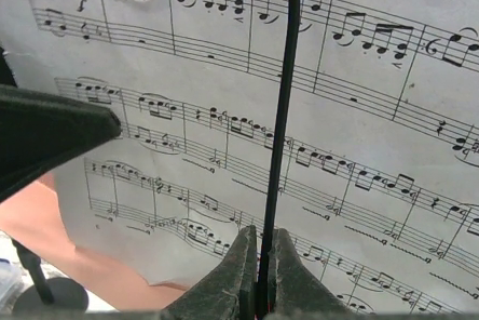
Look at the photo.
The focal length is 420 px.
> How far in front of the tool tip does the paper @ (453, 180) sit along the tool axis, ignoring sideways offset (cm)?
0.8
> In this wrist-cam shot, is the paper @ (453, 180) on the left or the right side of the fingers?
right
